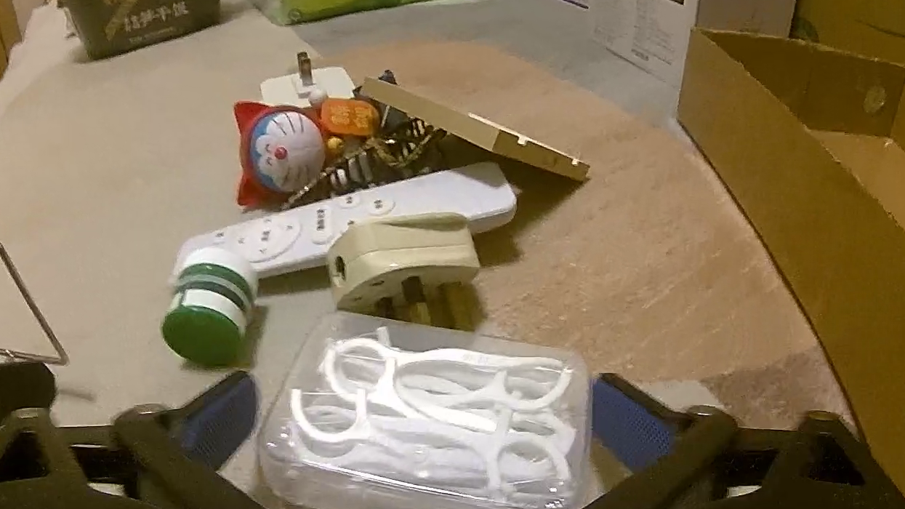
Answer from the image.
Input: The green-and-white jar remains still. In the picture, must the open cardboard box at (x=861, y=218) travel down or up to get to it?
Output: down
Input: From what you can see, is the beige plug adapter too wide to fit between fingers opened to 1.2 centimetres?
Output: yes
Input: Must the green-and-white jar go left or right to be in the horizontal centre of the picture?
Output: right
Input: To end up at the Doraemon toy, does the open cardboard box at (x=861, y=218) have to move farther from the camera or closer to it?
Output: farther
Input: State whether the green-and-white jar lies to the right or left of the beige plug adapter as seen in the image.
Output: left
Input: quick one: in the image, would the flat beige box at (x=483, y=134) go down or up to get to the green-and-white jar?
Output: down
